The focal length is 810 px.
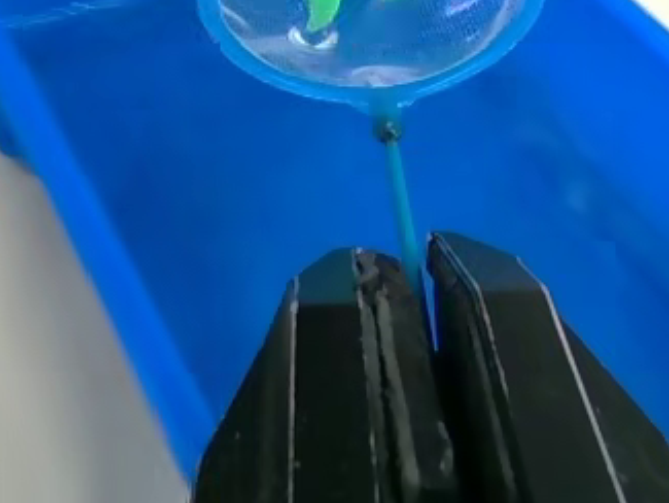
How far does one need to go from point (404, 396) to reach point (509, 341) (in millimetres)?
10

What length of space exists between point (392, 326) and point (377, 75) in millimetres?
96

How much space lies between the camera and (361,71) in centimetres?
15.9

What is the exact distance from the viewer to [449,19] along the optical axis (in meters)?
0.162

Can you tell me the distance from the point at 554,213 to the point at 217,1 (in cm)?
16.0

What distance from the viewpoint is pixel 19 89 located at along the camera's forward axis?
0.736ft

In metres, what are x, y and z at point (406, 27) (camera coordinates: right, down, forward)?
(0.015, -0.046, 0.162)

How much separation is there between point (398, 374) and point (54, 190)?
0.160m

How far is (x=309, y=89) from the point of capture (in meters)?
0.159

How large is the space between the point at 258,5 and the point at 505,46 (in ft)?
0.169

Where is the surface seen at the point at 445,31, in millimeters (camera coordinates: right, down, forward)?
(23, -44, 161)

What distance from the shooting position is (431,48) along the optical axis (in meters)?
0.160

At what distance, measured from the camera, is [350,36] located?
163mm

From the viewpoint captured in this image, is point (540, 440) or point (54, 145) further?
point (54, 145)

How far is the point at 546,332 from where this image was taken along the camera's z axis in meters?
0.069

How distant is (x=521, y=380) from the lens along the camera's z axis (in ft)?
0.211

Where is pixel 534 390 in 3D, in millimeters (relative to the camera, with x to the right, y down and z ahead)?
(16, 11, 64)

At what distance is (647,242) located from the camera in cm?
28.2
